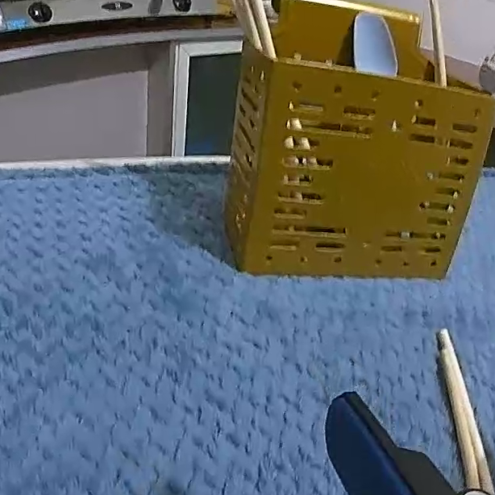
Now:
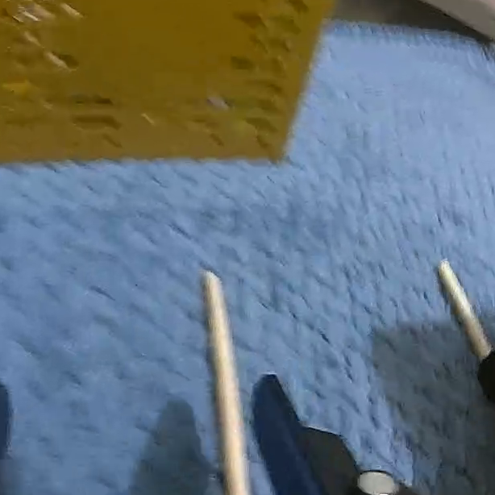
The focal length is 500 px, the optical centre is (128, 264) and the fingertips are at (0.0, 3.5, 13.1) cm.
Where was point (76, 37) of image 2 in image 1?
[326, 182]
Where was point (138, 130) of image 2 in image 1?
[356, 254]
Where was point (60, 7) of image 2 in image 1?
[318, 159]
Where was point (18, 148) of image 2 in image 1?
[272, 264]
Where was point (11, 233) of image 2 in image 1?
[283, 323]
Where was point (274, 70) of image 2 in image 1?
[446, 212]
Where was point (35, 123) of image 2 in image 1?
[291, 245]
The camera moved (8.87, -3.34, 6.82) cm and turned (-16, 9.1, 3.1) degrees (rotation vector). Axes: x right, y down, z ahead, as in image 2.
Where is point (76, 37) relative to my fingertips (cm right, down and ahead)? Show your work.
Match in image 1: (326, 182)
Lens distortion: too large to triangulate
Estimated depth ≈ 18.6 cm
Right of the camera ≈ -2.1 cm
Down from the camera ≈ -9.2 cm
From the fingertips = (right, down, depth) - fingertips = (-2.1, -9.2, 18.6) - (0.0, 3.5, 13.1) = (-2.1, -12.7, 5.5) cm
Between the fingers? no
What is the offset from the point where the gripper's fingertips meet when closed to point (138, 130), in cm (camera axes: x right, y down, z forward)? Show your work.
Match in image 1: (356, 254)
Lens distortion: too large to triangulate
Estimated depth ≈ 22.5 cm
Right of the camera ≈ 0.5 cm
Down from the camera ≈ -6.2 cm
From the fingertips = (right, down, depth) - fingertips = (0.5, -6.2, 22.5) - (0.0, 3.5, 13.1) = (0.5, -9.7, 9.4) cm
Between the fingers? no
